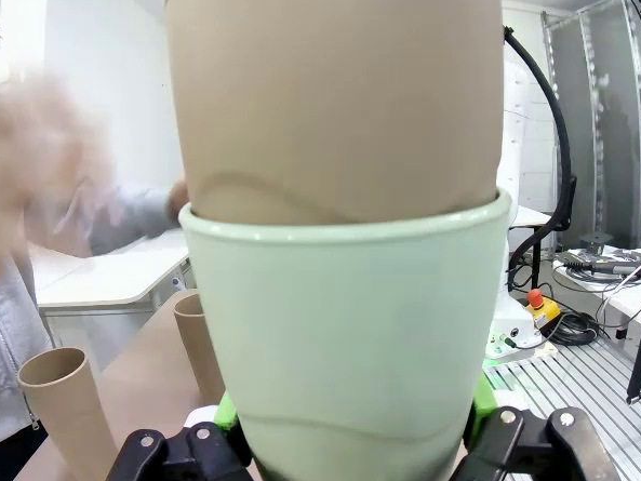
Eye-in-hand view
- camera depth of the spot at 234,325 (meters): 0.08
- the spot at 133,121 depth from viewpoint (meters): 2.60
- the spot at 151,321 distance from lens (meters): 0.83
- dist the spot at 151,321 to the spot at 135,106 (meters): 2.38
